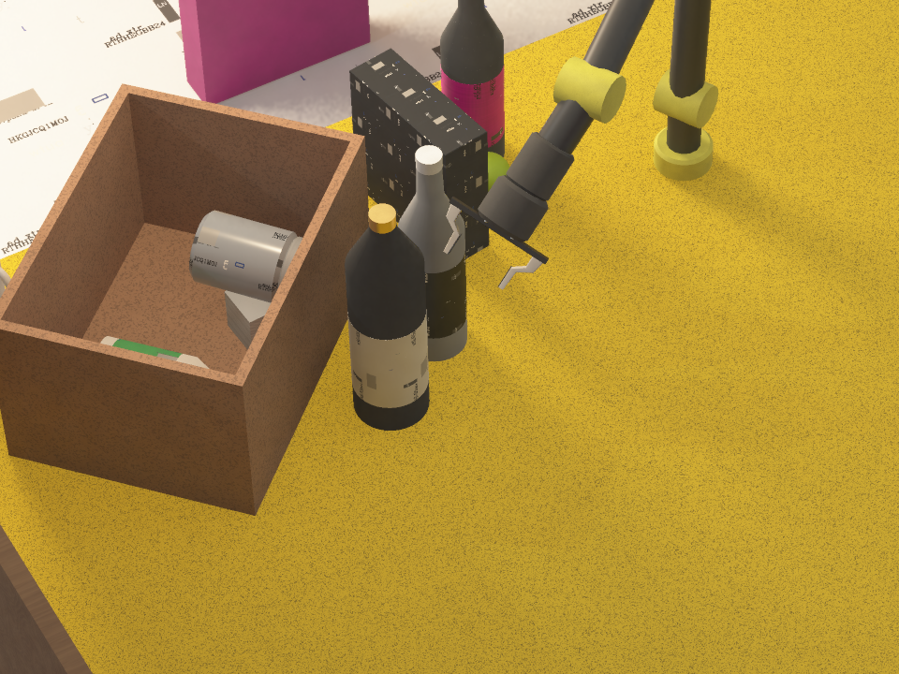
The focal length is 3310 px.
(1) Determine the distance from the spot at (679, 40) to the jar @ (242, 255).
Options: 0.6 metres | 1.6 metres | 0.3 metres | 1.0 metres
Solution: 0.6 metres
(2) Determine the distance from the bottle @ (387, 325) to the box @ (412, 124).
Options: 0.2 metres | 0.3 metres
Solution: 0.3 metres
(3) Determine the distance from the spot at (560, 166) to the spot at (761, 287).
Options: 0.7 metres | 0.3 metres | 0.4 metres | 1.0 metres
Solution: 0.4 metres
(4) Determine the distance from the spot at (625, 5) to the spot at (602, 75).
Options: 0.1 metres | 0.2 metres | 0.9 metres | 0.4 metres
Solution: 0.1 metres
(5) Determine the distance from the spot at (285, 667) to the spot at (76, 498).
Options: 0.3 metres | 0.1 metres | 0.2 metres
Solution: 0.3 metres
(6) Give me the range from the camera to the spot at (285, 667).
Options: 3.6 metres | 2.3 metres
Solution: 3.6 metres
